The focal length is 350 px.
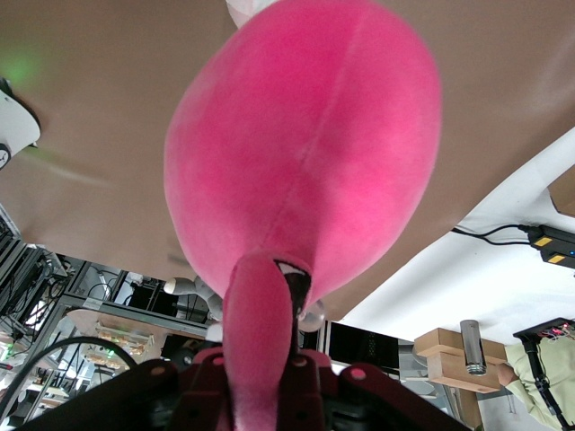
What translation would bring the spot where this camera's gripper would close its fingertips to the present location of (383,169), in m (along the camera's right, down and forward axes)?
(0.055, -0.086, 0.003)

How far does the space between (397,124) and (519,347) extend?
167.0 centimetres

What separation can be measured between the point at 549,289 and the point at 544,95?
2.524 feet

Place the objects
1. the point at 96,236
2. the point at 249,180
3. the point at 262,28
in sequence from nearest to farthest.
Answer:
1. the point at 249,180
2. the point at 262,28
3. the point at 96,236

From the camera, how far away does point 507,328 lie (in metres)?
1.343

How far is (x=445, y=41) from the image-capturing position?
1.563ft

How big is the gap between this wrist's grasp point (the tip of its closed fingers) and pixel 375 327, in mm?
1540

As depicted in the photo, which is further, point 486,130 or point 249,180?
point 486,130

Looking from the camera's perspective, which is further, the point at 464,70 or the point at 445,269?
the point at 445,269

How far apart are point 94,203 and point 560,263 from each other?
1.223 metres

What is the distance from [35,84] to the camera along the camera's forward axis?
0.631 meters

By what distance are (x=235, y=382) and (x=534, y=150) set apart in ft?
2.250

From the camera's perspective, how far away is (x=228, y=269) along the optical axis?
0.508ft

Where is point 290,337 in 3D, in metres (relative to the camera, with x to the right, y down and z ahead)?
(0.000, 0.040, 0.118)

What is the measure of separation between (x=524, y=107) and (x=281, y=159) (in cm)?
54.7

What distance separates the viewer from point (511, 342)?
4.798 feet

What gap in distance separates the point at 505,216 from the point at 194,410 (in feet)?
2.872

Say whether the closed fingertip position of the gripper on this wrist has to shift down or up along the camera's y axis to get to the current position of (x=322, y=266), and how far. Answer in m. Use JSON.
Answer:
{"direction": "up", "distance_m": 0.041}

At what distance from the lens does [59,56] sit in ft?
1.884

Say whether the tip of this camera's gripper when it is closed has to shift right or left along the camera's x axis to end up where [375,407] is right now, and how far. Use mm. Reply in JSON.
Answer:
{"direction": "right", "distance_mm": 35}

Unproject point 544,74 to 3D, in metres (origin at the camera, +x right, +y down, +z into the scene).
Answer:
(0.363, -0.206, 0.492)

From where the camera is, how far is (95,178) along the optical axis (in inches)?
33.35

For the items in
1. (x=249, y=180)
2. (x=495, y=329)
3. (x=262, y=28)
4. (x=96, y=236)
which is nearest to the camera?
(x=249, y=180)

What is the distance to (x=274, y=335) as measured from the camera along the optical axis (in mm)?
112

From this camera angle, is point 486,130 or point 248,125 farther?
point 486,130

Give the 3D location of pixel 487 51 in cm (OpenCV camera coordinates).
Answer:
(27.3, -23.2, 47.8)

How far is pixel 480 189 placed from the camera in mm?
700
